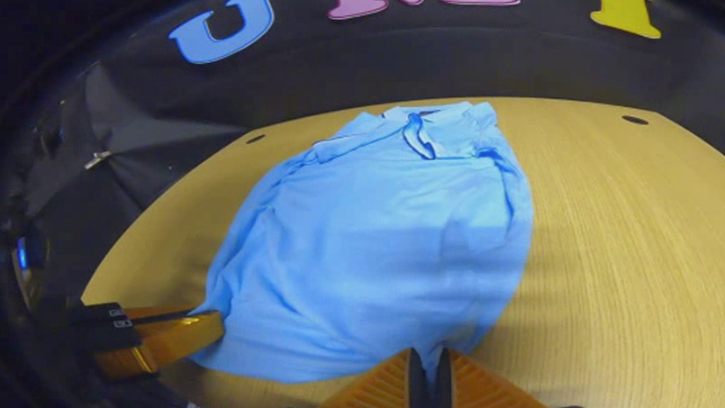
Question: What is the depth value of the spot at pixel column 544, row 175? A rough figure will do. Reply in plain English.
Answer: The camera sees the spot at pixel column 544, row 175 at a depth of 0.25 m.

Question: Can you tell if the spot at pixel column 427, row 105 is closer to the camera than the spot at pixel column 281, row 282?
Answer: No.

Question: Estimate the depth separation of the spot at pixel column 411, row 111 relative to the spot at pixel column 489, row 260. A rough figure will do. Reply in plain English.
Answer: The front-to-back separation from the spot at pixel column 489, row 260 back to the spot at pixel column 411, row 111 is 0.34 m.

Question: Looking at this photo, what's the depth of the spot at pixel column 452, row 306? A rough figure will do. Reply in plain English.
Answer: The spot at pixel column 452, row 306 has a depth from the camera of 0.16 m.

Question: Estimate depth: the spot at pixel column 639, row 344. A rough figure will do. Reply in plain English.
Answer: Seen from the camera, the spot at pixel column 639, row 344 lies at a depth of 0.07 m.

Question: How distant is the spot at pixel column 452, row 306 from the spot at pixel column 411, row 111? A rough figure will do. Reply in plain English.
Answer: The spot at pixel column 411, row 111 and the spot at pixel column 452, row 306 are 0.47 m apart.

